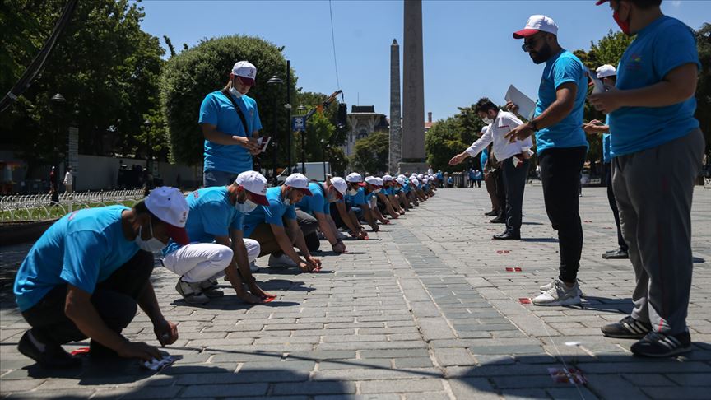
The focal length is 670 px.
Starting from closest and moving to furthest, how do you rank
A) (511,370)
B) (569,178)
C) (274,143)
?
1. (511,370)
2. (569,178)
3. (274,143)

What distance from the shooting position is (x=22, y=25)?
9.24 meters

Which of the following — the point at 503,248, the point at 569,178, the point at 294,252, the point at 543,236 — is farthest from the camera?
the point at 543,236

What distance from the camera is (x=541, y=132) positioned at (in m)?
5.40

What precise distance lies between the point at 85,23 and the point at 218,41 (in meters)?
6.94

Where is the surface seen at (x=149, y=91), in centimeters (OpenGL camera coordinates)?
(-1679, 881, -5425)

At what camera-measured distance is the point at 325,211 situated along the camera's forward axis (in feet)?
33.5

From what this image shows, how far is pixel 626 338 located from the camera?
419 cm

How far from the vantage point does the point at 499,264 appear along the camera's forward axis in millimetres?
7852

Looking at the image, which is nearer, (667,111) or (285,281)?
(667,111)

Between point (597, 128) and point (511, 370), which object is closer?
point (511, 370)

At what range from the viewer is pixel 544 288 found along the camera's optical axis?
5.55 meters

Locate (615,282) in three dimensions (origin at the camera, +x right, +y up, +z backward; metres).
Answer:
(2.47, -0.79, -6.33)

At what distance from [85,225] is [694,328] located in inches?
151

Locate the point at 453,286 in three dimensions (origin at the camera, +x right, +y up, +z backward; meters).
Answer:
(0.94, -0.83, -6.41)

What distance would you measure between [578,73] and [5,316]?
486 cm

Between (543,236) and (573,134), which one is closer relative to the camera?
(573,134)

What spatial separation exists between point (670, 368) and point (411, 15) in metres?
41.9

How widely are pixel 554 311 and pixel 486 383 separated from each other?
191 centimetres

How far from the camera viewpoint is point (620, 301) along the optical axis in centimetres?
538

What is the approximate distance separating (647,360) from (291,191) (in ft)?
15.3

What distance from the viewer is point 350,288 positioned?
6.57 m

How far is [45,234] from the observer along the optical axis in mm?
3744
